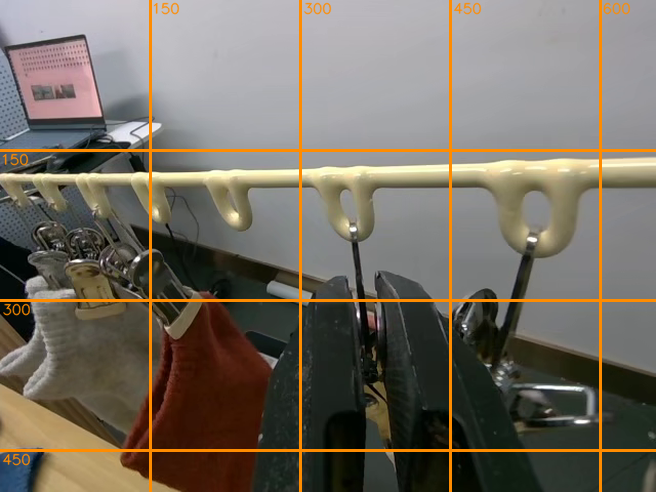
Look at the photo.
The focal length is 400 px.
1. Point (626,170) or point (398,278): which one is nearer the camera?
point (626,170)
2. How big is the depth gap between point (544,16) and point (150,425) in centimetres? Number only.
44.5
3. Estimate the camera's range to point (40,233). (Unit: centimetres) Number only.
18.8
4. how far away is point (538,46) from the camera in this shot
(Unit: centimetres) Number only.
67.3
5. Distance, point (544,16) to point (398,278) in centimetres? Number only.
74.8
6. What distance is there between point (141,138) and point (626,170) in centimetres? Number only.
111.4
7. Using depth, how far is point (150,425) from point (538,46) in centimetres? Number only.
77.8
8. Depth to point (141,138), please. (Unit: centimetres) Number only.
101.5
